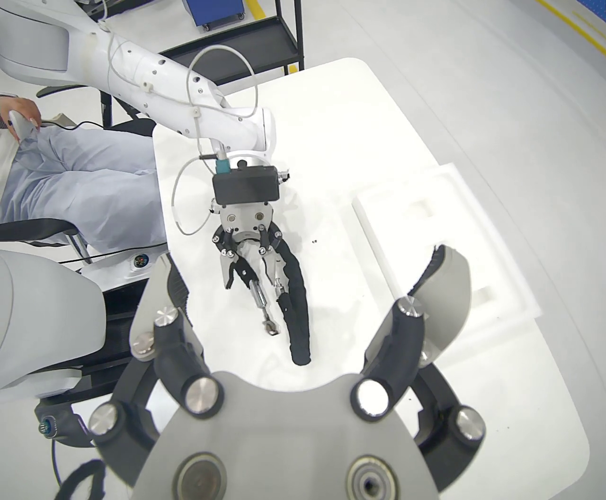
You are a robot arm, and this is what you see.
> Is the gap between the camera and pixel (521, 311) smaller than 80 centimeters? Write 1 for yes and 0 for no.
1
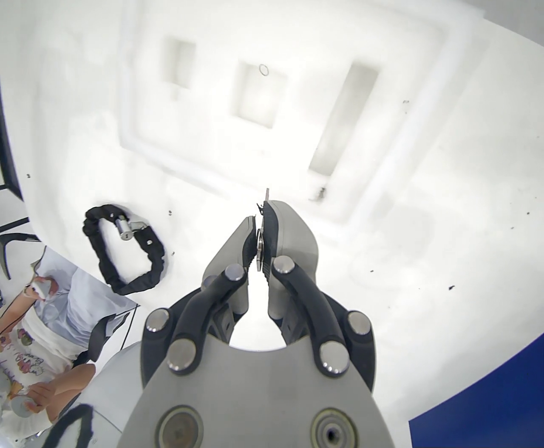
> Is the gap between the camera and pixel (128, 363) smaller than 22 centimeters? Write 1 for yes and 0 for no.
0
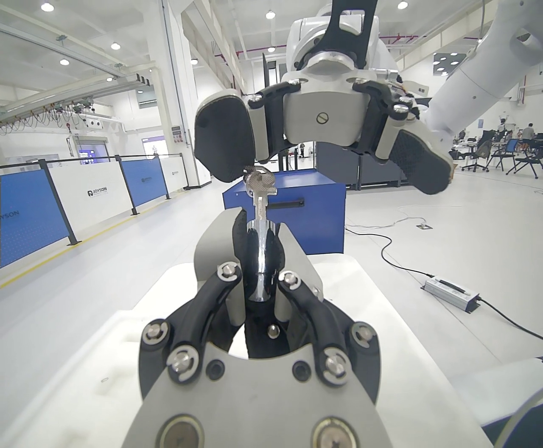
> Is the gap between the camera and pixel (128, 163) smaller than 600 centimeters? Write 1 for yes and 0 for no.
1
